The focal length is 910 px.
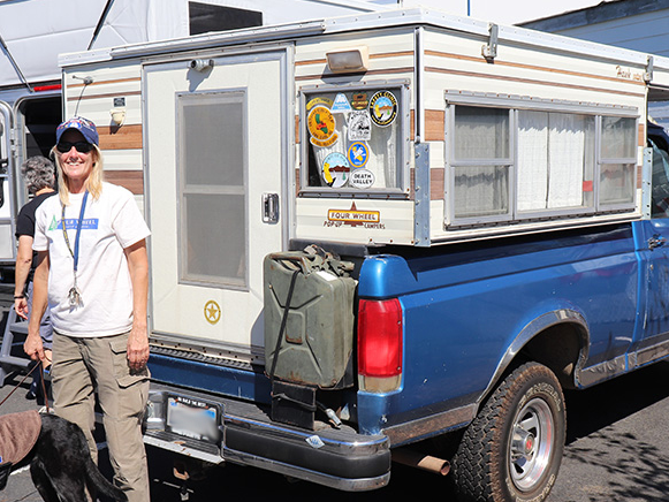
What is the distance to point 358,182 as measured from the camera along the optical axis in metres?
4.27

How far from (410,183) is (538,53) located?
4.21ft

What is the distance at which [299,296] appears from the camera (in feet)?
13.3

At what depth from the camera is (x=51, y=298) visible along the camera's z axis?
4.28 m

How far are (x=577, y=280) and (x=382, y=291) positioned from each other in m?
1.68

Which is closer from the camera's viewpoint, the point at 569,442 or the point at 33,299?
the point at 33,299

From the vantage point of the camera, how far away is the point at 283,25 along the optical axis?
4.40 meters

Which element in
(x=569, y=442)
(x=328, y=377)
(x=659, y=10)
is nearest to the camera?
(x=328, y=377)

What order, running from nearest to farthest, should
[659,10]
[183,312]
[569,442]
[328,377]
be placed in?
[328,377] → [183,312] → [569,442] → [659,10]

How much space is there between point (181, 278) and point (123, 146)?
0.87 meters

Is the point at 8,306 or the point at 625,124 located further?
the point at 8,306

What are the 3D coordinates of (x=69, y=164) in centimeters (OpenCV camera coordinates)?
(-125, -41, 421)

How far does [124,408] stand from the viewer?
428 cm

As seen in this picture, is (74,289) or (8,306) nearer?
(74,289)

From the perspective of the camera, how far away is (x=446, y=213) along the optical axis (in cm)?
423

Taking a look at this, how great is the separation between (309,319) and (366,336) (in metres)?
0.27

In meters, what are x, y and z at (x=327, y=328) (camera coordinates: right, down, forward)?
(-0.03, 0.34, 3.96)

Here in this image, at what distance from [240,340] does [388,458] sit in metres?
1.15

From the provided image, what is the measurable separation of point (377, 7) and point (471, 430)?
540 cm

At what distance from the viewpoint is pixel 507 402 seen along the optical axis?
15.2ft

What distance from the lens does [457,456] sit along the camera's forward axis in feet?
15.2

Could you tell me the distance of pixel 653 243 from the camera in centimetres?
604

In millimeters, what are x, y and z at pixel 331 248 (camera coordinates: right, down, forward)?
(-17, -13, 4221)
